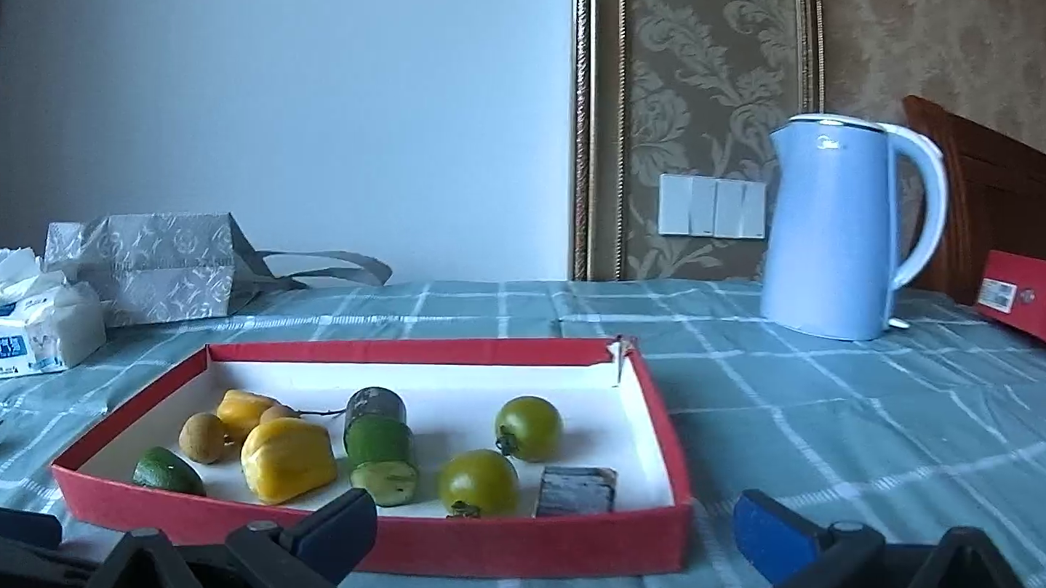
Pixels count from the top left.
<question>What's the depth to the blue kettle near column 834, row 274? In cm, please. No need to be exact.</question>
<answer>roughly 49 cm</answer>
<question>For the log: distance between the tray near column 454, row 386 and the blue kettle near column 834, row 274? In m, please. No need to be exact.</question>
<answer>roughly 0.39 m</answer>
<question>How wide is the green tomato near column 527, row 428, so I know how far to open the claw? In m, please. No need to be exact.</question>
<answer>roughly 0.03 m</answer>
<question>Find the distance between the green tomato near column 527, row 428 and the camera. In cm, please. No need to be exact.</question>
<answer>roughly 27 cm</answer>
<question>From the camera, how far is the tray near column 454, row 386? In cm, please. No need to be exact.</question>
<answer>roughly 36 cm</answer>
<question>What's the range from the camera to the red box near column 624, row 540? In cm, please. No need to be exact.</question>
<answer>roughly 19 cm</answer>
